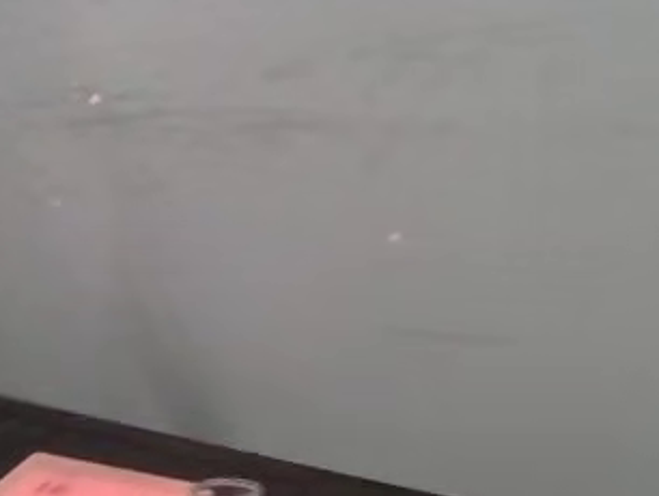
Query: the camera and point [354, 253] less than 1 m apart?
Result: yes
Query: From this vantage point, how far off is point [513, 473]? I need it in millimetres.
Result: 815 mm
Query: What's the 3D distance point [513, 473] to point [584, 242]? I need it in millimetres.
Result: 237 mm
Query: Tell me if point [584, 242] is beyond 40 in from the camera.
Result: no
